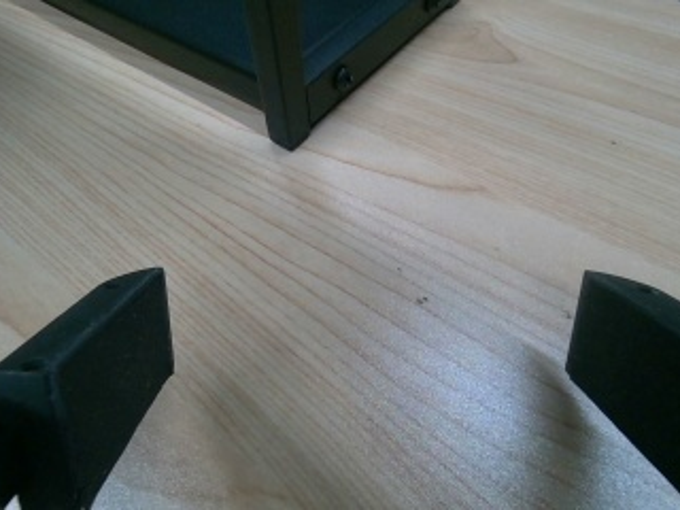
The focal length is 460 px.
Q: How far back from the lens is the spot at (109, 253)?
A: 16.1 cm or so.
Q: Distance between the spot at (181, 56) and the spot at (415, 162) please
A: Around 11.7 cm.
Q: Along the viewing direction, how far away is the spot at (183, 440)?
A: That's 12.6 cm.
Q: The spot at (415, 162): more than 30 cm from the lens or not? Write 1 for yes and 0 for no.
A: 0
